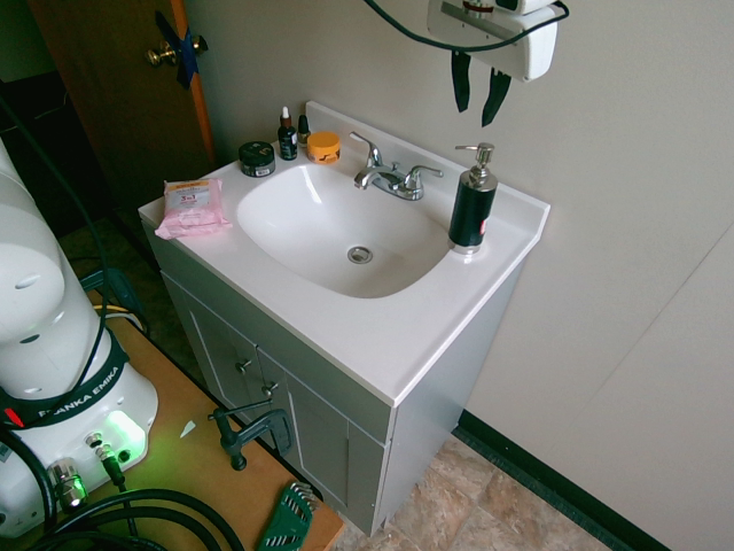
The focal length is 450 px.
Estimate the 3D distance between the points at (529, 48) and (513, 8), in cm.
4.7
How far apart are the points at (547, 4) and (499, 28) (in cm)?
6.5
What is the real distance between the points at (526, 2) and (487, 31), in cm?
8.3
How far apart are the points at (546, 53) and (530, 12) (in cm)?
5.6
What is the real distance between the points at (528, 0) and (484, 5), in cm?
7.0
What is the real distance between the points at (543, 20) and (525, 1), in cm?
3.5
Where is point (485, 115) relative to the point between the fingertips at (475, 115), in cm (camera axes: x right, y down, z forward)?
0.6, 1.3, -3.5
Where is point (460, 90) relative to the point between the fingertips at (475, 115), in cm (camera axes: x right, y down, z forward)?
-2.5, -3.3, -1.3
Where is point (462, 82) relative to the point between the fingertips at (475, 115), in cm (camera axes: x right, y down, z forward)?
-2.4, -4.2, -2.1
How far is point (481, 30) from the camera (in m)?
0.570
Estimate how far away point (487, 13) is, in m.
0.542
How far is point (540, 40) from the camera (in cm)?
51.2
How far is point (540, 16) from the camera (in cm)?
50.2
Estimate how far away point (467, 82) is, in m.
0.667
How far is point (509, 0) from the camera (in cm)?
49.7
